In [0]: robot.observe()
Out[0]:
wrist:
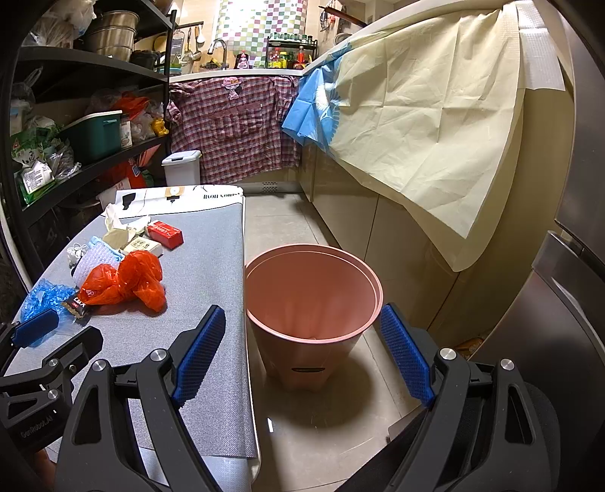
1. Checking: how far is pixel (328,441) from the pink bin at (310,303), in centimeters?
Looks like 33.2 cm.
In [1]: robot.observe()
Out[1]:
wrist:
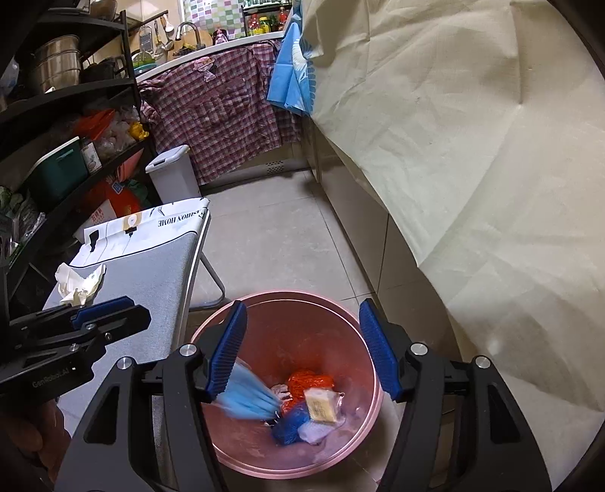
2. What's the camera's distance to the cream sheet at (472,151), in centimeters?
The cream sheet at (472,151) sits about 8.1 cm away.
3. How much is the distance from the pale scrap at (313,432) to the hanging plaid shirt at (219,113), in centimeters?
roughly 128.3 cm
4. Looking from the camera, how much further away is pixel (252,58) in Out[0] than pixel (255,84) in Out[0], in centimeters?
31.5 cm behind.
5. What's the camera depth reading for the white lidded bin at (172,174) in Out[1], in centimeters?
I'd estimate 93.5 cm.
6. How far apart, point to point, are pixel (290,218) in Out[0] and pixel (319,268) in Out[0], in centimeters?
Around 76.3 cm.
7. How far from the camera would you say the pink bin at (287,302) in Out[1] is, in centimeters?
Depth: 32.7 cm.
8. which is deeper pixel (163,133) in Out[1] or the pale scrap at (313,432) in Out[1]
Pixel (163,133) in Out[1] is deeper.
